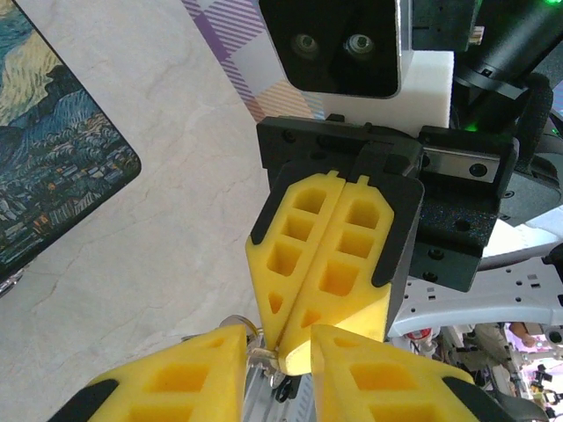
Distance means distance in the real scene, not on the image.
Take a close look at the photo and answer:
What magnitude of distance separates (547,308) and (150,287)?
0.412 meters

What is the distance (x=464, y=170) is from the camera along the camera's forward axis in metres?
0.131

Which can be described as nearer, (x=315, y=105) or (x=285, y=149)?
(x=285, y=149)

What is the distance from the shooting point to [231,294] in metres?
0.450

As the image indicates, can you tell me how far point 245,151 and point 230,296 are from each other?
250 mm

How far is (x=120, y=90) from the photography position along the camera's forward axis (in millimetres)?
402

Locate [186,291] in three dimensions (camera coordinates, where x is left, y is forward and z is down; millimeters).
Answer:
(103, 392, 90)

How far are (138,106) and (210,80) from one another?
0.589 ft

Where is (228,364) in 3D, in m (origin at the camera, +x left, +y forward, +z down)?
(0.010, 0.068, 0.030)

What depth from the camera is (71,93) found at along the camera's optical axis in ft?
0.823

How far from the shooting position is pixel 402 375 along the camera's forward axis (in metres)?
0.068

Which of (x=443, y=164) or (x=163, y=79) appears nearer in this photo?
(x=443, y=164)

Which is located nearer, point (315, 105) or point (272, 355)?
point (272, 355)

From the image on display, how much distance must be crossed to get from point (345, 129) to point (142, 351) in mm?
295

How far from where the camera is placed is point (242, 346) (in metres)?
0.081

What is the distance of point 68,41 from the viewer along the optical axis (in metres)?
0.362

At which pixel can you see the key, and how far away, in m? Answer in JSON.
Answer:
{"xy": [257, 354], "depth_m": 0.100}

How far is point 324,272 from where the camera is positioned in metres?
0.108
